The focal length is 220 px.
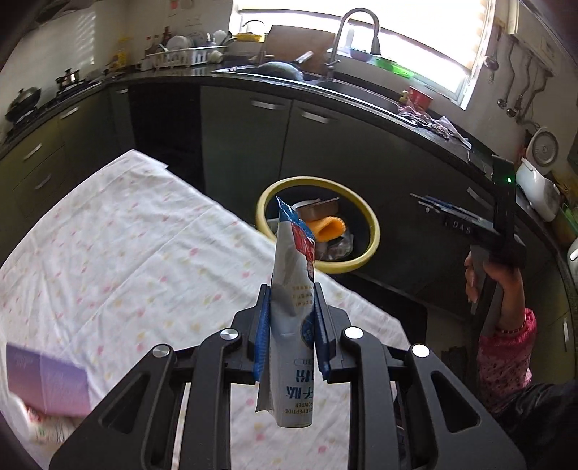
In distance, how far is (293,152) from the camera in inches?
29.93

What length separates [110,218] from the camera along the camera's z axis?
26.3cm

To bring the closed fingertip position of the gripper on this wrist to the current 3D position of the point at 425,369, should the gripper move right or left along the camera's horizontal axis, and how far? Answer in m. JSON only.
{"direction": "right", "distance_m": 0.044}

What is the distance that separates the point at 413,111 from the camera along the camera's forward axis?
675mm

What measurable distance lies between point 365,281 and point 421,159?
69.4cm

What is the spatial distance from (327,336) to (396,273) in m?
1.013

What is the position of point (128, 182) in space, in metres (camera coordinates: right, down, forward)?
(-0.276, -0.098, 0.307)

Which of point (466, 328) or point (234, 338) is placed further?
point (466, 328)

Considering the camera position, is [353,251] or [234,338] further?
[353,251]

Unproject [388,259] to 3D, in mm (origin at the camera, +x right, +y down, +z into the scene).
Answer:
(449, 95, 914)

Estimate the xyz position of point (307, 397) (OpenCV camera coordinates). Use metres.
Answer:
(0.009, 0.071, 0.081)

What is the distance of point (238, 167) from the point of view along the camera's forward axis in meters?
0.918

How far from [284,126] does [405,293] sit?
3.166ft

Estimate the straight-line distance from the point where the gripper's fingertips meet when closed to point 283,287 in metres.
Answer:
0.030

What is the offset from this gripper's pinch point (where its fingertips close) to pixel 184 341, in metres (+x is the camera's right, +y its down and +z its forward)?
(-0.103, 0.068, 0.058)

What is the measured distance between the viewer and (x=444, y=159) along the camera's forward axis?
529 millimetres

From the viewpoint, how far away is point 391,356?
67 mm

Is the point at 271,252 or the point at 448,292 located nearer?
the point at 271,252

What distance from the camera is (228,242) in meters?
0.275

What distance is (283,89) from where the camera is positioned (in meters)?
0.603

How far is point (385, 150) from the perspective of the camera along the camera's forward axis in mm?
612

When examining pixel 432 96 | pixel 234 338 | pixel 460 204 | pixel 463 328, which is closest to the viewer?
pixel 234 338

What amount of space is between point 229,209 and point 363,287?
31.78 inches

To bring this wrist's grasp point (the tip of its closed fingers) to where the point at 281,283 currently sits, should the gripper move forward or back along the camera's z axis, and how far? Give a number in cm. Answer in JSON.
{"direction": "back", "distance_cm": 2.6}

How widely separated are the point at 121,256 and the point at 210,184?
905 millimetres

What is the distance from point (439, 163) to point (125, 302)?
0.809 metres

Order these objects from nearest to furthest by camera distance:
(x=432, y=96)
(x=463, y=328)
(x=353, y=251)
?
(x=353, y=251) → (x=432, y=96) → (x=463, y=328)
